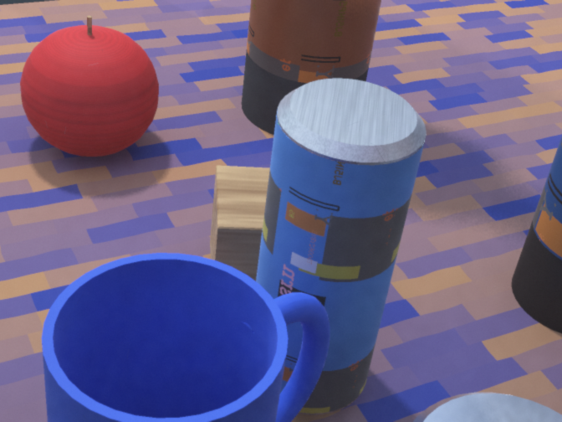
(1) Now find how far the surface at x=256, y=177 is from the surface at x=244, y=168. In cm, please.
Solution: 0.8
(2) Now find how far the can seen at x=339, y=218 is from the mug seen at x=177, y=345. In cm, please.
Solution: 7.1
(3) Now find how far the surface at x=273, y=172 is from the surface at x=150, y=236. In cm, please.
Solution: 15.3
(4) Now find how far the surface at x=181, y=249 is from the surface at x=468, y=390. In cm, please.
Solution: 15.7
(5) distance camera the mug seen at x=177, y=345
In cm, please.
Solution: 31.0
